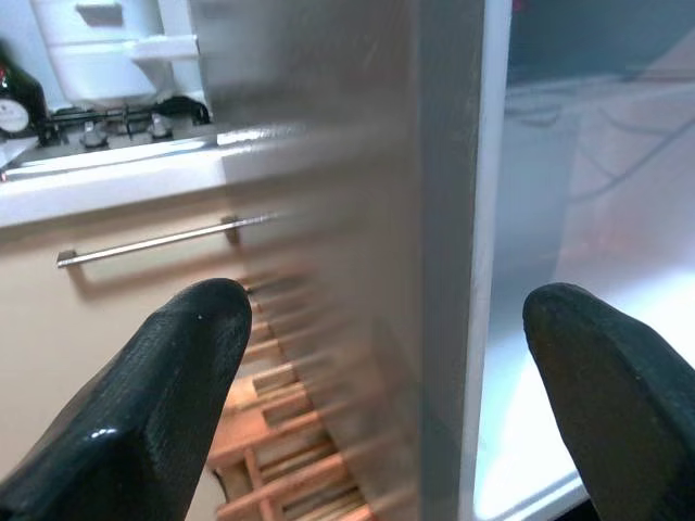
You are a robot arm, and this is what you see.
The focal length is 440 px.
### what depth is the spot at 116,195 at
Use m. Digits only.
0.476

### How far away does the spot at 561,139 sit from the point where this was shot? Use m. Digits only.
0.432

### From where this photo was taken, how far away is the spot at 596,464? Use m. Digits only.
0.075

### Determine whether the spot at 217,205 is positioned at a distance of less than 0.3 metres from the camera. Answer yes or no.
no

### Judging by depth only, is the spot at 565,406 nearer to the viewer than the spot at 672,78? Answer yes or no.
yes

